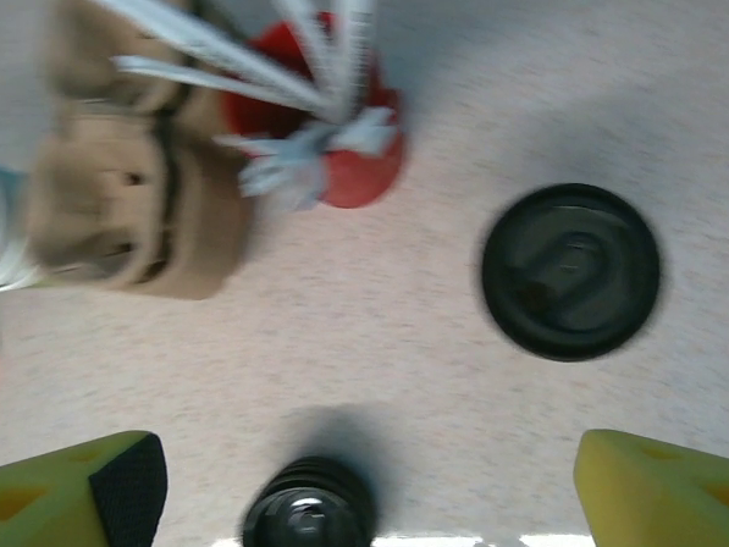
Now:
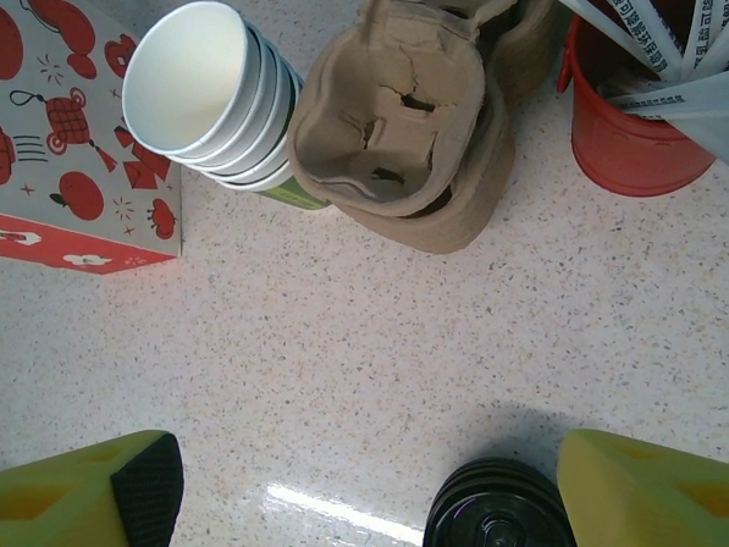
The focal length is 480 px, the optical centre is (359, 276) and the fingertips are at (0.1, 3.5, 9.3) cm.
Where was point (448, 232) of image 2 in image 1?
[189, 281]
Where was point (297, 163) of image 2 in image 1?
[38, 259]
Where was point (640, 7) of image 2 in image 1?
[260, 70]
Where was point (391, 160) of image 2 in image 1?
[127, 233]
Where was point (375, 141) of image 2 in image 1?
[107, 220]
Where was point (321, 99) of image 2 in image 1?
[47, 198]
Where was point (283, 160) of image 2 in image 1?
[24, 260]
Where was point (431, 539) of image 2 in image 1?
[249, 542]
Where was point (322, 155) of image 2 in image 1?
[61, 246]
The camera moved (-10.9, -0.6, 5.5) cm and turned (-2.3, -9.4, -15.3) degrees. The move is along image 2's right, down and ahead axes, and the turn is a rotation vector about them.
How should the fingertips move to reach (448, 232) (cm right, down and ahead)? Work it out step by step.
Same point in image 1: (189, 281)
Lens distortion: small
Without the rotation = (189, 281) rotated by (2.3, 9.4, 15.3) degrees = (279, 229)
Parallax in x = 279 - 448 = -169 px
Pixels from centre = 279 - 359 = -80 px
Depth = (focal length × move right - pixels from centre × move ahead) / parallax = (480 × (-10.9) - (-80) × 5.5) / (-169) = (-5232 - (-440)) / (-169) = -4792 / (-169) = 28.4 cm
Right of the camera = (x - centre x) × depth / focal length = (448 - 359) × 28.4 / 480 = 5.3 cm
Down from the camera = (y - centre y) × depth / focal length = (232 - 276) × 28.4 / 480 = -2.6 cm
Offset = (right, down, depth) - fingertips = (5.3, -2.6, 28.4) - (0.1, 3.5, 9.3) = (5.2, -6.1, 19.1) cm
Between the fingers? no
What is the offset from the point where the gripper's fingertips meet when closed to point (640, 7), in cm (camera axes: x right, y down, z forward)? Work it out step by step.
Same point in image 1: (260, 70)
Lens distortion: small
Without the rotation = (260, 70) rotated by (2.3, 9.4, 15.3) degrees = (399, 41)
Parallax in x = 399 - 640 = -241 px
Pixels from centre = 399 - 359 = 40 px
Depth = (focal length × move right - pixels from centre × move ahead) / parallax = (480 × (-10.9) - 40 × 5.5) / (-241) = (-5232 - 220) / (-241) = -5452 / (-241) = 22.6 cm
Right of the camera ≈ 13.4 cm
Down from the camera ≈ -12.8 cm
Offset = (right, down, depth) - fingertips = (13.4, -12.8, 22.6) - (0.1, 3.5, 9.3) = (13.3, -16.3, 13.3) cm
Between the fingers? no
